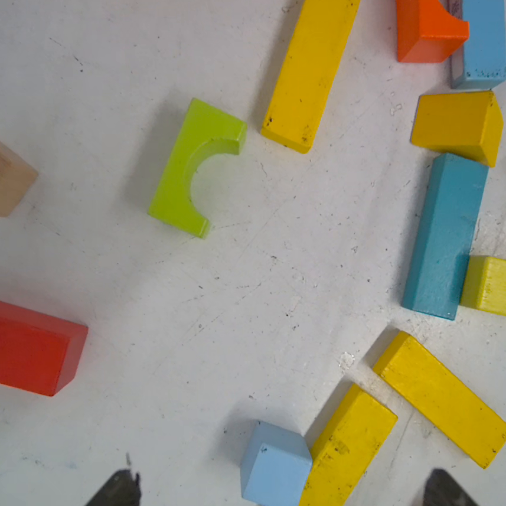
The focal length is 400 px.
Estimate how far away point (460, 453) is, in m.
0.258
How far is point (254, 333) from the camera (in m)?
0.236
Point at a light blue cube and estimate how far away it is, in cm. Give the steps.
Location: (276, 466)
Opposite edges: (244, 457), (307, 478)
Size in the image = sqrt((307 - 244)^2 + (478 - 457)^2) = 66 px
Physical size ≈ 3.5 cm
Depth = focal length * physical size / size in the image = 400 * 3.5 / 66 = 21.2 cm
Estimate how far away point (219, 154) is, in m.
0.230
